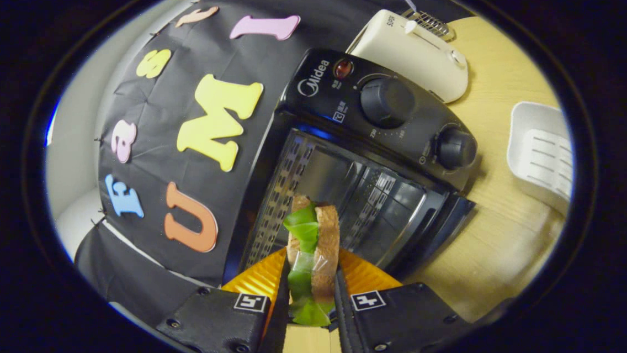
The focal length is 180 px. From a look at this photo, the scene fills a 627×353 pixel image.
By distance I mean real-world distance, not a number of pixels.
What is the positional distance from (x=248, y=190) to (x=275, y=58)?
60.2 cm

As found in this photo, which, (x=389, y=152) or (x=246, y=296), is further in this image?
(x=389, y=152)

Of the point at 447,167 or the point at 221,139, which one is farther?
the point at 221,139

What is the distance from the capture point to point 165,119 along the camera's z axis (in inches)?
19.92

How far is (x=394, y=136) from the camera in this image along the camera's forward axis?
102mm

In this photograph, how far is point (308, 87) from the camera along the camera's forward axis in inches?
3.41

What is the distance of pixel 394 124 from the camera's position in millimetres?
94

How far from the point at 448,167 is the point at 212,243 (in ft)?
2.526

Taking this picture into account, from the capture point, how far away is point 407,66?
0.527ft

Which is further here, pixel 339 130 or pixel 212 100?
pixel 212 100

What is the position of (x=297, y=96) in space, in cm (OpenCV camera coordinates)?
(-0.8, -4.9, 8.7)

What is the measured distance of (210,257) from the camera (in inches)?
22.78

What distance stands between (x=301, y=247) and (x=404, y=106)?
0.120 meters

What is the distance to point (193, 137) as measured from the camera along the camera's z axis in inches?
21.26

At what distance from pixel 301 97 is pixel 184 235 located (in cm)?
79.4

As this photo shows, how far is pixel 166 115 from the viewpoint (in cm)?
50.1

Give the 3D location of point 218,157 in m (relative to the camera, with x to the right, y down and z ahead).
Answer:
(-0.336, -0.076, 0.560)
